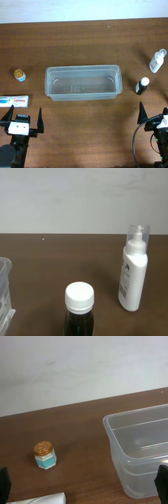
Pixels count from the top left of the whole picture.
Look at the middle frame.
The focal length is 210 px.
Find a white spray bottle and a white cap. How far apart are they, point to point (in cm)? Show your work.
White spray bottle: at (134, 270), depth ≈ 29.8 cm
White cap: at (80, 297), depth ≈ 20.6 cm
Offset in the image plane ≈ 8.6 cm
Depth offset = 29.8 - 20.6 = 9.2 cm
Total distance = sqrt(offset in the image plane^2 + depth offset^2) = sqrt(8.6^2 + 9.2^2) = 12.6 cm
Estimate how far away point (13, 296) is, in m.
0.382
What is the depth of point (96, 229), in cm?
61.4
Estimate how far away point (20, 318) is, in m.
0.333
